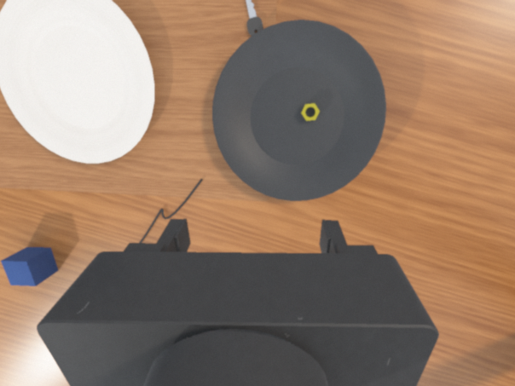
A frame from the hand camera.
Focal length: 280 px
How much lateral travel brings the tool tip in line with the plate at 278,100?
right: 17 millimeters

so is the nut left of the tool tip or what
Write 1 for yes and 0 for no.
0

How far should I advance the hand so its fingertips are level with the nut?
approx. 220 millimeters

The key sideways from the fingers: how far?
left: 13 millimeters

